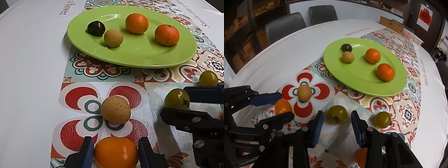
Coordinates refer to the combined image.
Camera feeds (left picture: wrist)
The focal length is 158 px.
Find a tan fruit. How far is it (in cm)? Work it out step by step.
Pixel: (115, 109)
Opposite edges: (100, 110), (130, 110)
Size in pixels = 130 − 100 = 30 px
Physical size ≈ 2.7 cm
Depth = focal length × physical size / size in pixels = 158 × 2.7 / 30 = 14.2 cm
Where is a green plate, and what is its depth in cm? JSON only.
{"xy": [138, 55], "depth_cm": 20.9}
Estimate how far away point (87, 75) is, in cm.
19.1
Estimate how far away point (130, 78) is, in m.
0.192
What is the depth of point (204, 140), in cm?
9.2
